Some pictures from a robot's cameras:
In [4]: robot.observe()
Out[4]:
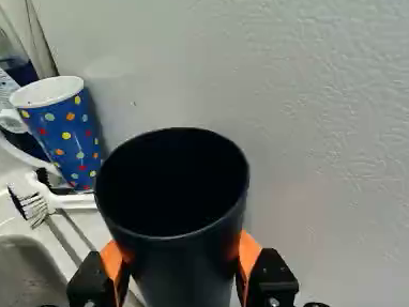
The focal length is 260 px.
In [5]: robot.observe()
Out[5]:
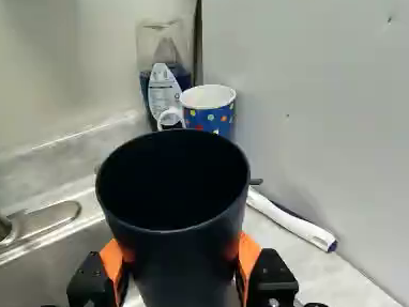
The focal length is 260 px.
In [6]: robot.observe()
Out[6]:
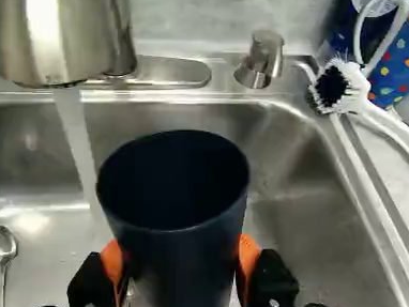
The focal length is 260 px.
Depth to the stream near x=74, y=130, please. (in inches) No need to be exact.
approximately 5 inches
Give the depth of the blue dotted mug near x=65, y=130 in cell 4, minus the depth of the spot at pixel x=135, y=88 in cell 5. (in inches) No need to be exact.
-8 inches
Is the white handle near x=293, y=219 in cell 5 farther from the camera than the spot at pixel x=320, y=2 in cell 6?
no
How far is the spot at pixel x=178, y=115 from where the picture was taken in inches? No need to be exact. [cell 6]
approximately 14 inches
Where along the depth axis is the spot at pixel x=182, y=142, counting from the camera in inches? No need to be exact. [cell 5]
approximately 7 inches
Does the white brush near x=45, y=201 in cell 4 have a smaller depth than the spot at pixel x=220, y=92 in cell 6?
yes
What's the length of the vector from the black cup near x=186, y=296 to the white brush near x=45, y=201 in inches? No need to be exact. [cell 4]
approximately 11 inches
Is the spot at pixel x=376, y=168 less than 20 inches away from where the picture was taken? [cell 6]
yes
